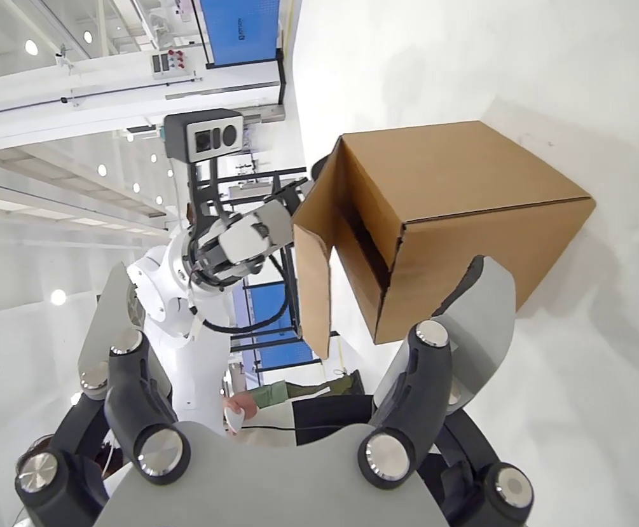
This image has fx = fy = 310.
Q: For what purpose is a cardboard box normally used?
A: Storing or shipping goods
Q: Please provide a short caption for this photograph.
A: A robotic gripper faces an open cardboard box on a white surface, with another robot arm nearby.
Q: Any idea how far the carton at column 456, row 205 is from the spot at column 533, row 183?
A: ~0.046 m
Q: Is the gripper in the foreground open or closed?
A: Open
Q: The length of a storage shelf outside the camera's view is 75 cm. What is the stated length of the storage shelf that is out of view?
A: 75 cm
